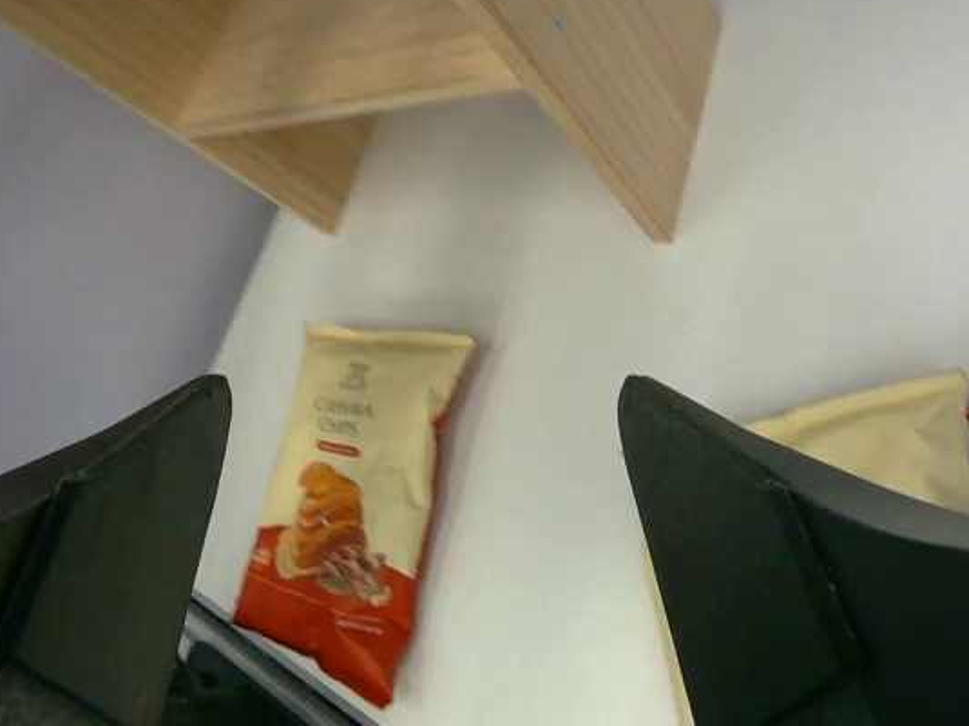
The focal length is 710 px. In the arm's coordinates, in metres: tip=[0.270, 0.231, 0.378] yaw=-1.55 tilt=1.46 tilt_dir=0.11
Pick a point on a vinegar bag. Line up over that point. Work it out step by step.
Vinegar bag: at (339, 553)
Spot straight below the gripper: (817, 604)
Offset right in the picture ≈ -0.313 m
Offset up in the picture ≈ 0.062 m
Picture right, in the arm's axes = (cos(yaw), sin(yaw)) = (cos(-1.55), sin(-1.55)) = (0.021, -1.000)
Picture up, in the arm's axes = (-sin(yaw), cos(yaw)) = (1.000, 0.021)
Move = offset right × picture right + offset up × picture up = -0.313 × (0.021, -1.000) + 0.062 × (1.000, 0.021) = (0.055, 0.314) m
Goal = tip + move = (0.270, 0.231) + (0.055, 0.314) = (0.325, 0.545) m
Length of the move = √(0.055² + 0.314²) = 0.319 m
Already lined up (within 0.02 m)? 0.319 ≥ 0.02, so no
